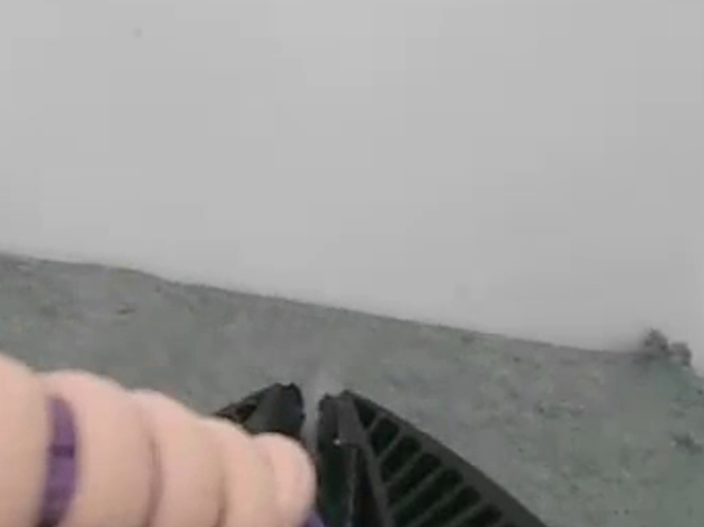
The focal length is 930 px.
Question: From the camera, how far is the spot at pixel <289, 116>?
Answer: That's 49.7 centimetres.

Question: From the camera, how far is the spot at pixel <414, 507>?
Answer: That's 10.6 centimetres.

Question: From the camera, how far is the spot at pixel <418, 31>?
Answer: That's 49.1 centimetres.

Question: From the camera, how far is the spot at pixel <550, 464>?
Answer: That's 48.0 centimetres.

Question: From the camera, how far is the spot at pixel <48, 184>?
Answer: That's 48.1 centimetres.

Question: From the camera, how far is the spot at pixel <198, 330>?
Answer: That's 49.4 centimetres.

